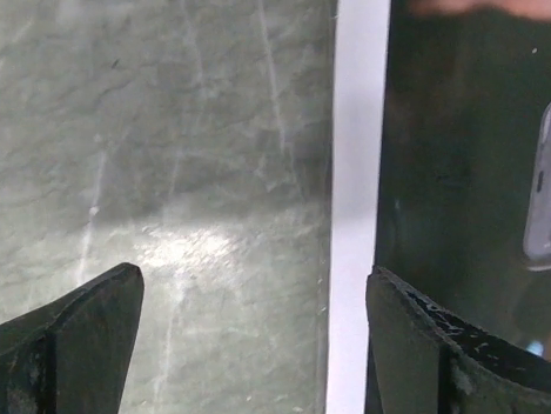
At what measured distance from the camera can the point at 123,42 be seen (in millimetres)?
157

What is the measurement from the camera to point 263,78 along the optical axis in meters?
0.165

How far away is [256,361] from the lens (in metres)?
0.203

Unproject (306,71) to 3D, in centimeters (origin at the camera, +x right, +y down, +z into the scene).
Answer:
(1.0, -4.4, 16.6)

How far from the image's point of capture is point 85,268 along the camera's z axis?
181 millimetres

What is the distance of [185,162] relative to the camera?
172 mm

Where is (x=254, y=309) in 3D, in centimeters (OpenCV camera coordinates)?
(-0.8, 4.0, 19.5)

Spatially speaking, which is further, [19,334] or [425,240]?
[425,240]

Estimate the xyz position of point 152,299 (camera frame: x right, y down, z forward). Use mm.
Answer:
(-46, 34, 189)

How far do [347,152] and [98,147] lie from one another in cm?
8.3

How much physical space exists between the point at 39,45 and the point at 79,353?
10.1cm

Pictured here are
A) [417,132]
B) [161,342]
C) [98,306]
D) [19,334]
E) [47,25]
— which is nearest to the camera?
[19,334]

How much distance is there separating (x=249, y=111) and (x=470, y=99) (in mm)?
75

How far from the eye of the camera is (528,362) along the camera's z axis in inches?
3.13

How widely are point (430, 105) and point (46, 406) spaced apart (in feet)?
0.467

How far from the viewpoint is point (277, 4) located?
0.518 ft

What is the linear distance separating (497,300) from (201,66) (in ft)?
0.472

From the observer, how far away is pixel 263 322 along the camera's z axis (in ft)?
0.647

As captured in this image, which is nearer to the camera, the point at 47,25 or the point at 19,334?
the point at 19,334

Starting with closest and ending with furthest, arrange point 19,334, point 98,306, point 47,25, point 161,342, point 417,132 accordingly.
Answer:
point 19,334 < point 98,306 < point 47,25 < point 417,132 < point 161,342

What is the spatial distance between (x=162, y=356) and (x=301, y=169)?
92 mm

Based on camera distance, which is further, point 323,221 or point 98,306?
point 323,221

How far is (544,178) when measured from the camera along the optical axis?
0.607ft
